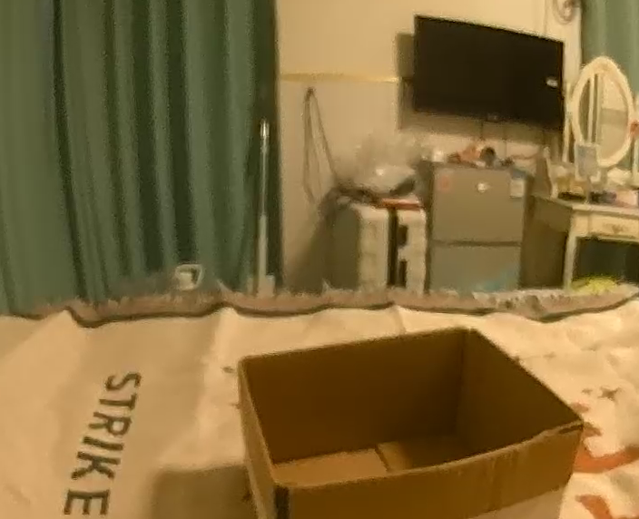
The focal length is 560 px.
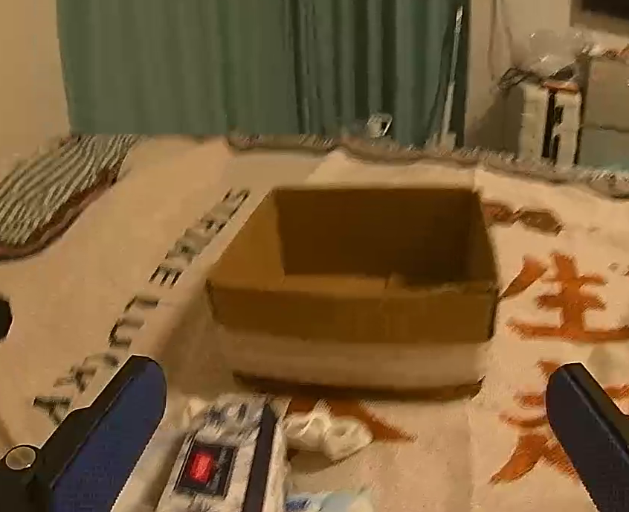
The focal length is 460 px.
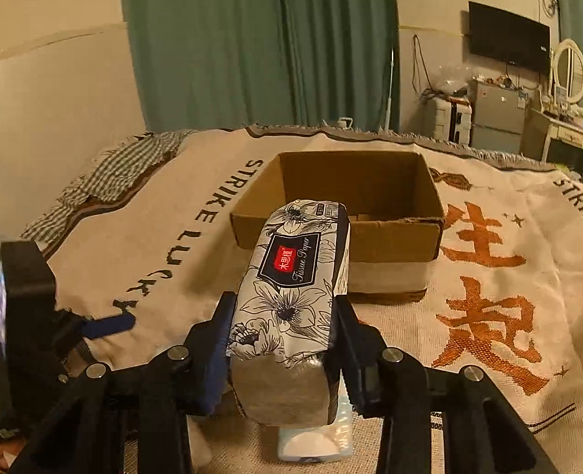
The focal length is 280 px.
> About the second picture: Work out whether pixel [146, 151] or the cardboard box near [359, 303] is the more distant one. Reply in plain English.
I'd go with pixel [146, 151].
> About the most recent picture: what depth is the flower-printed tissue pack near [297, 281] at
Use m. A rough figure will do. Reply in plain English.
0.1 metres.
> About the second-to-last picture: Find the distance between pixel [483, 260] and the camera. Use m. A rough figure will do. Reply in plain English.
It's about 0.4 metres away.
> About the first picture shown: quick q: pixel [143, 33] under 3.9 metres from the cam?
Yes
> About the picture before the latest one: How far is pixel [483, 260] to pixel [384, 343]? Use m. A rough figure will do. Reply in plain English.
My estimate is 0.1 metres.
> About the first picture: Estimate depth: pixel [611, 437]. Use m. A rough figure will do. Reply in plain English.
0.5 metres.
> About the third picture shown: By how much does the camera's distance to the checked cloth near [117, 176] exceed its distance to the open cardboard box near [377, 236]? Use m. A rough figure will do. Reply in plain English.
Roughly 0.4 metres farther from the camera.
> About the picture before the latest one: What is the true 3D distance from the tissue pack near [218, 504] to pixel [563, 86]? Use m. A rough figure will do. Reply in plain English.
I get 1.9 metres.
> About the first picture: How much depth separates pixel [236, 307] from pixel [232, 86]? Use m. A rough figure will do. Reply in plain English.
Pixel [232, 86] is 1.5 metres farther back.
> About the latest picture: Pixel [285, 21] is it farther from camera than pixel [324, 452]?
Yes
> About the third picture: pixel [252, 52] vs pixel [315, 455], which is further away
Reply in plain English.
Probably pixel [252, 52].
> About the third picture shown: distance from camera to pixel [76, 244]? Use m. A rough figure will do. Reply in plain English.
Maybe 0.4 metres.
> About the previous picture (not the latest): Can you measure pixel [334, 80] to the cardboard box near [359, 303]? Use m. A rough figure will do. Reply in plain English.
~2.3 metres
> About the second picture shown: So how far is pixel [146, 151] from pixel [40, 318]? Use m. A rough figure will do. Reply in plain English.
I'd say 0.5 metres.
